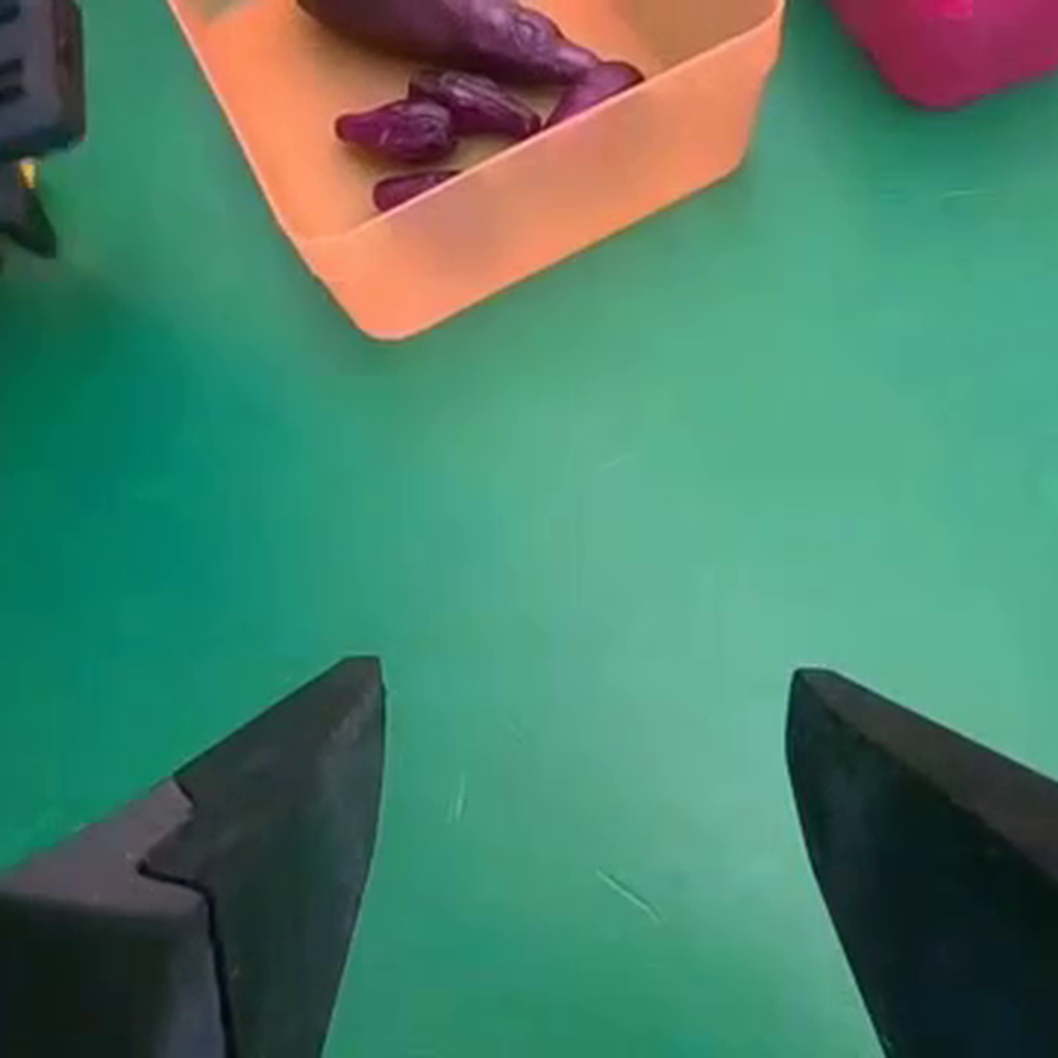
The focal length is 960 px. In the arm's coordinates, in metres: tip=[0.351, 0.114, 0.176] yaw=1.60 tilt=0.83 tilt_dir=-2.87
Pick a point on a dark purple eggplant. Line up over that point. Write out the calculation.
Dark purple eggplant: at (486, 113)
Spot straight below the gripper: (707, 865)
Error right in the image ≈ -0.063 m
Error up in the image ≈ 0.289 m
Image right, in the arm's axes = (cos(yaw), sin(yaw)) = (cos(1.60), sin(1.60)) = (-0.029, 1.000)
Image up, in the arm's axes = (-sin(yaw), cos(yaw)) = (-1.000, -0.029)
Move = error right · image right + error up · image up = -0.063 · (-0.029, 1.000) + 0.289 · (-1.000, -0.029) = (-0.287, -0.071) m
Goal = tip + move = (0.351, 0.114) + (-0.287, -0.071) = (0.064, 0.043) m
Length of the move = √((-0.287)² + (-0.071)²) = 0.296 m
Lined up already (within 0.02 m)? 0.296 ≥ 0.02, so no
